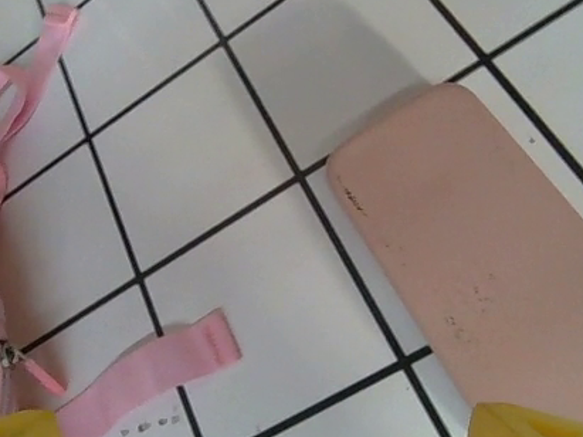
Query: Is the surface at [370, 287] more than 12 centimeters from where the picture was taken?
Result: Yes
